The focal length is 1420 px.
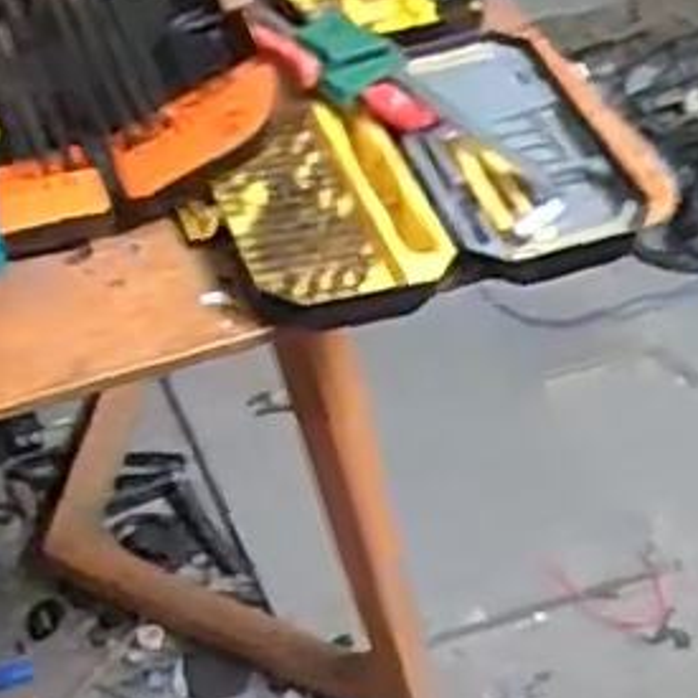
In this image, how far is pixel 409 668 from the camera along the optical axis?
4.642 feet

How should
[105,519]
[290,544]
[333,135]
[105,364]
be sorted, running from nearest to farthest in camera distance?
[105,364]
[333,135]
[105,519]
[290,544]

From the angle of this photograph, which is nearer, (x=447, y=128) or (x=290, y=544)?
(x=447, y=128)

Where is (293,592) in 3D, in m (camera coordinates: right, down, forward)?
(-0.068, 0.298, 1.726)

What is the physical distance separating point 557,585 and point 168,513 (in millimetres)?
430

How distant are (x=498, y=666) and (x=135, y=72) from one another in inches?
34.75

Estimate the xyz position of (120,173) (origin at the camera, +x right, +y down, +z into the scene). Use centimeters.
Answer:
(-12.0, -9.2, 74.3)

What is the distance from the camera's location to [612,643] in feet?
4.887

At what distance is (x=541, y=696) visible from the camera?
4.750 ft

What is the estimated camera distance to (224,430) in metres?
1.678

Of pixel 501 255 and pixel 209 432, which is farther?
pixel 209 432

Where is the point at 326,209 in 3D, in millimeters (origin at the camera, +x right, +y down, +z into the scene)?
(-12, -72, 736)

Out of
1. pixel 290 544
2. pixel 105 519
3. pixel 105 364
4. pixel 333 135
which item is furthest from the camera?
pixel 290 544

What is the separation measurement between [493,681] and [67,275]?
87.4cm

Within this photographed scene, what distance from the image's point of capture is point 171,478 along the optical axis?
1.591 meters

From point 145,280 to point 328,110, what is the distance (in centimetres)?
14.6

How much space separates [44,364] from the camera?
2.245 feet

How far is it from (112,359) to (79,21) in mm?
218

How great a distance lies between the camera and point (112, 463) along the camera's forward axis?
1.607 metres

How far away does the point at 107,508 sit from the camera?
5.125 ft

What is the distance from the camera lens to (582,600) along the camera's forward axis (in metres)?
1.519

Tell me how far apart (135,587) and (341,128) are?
81.8cm

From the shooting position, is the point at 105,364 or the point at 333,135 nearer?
the point at 105,364
